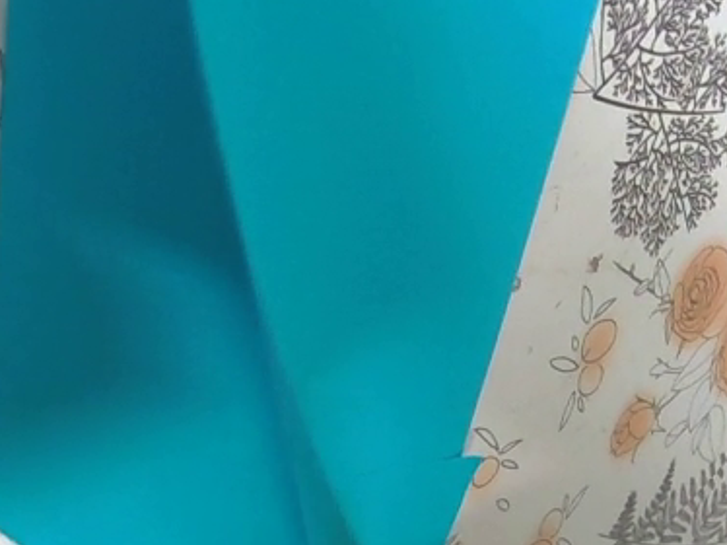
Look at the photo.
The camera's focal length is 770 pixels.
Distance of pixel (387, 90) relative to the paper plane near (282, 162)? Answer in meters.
0.021m.

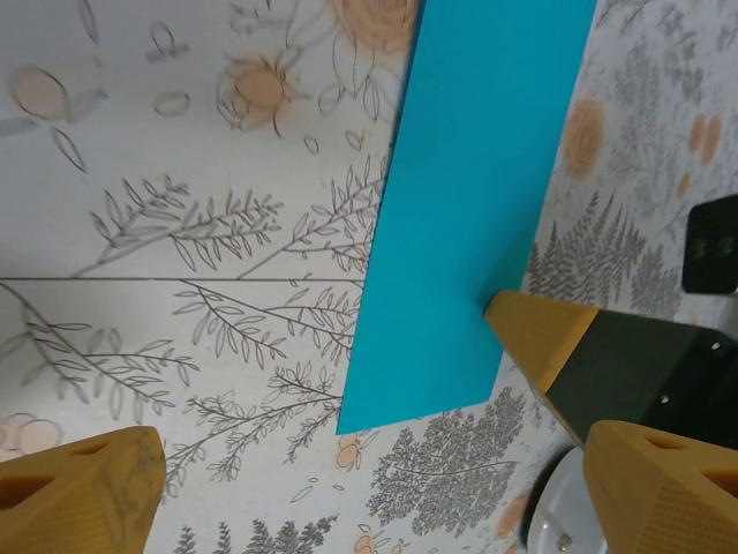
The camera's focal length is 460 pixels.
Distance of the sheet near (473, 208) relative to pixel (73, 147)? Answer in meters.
0.141m.

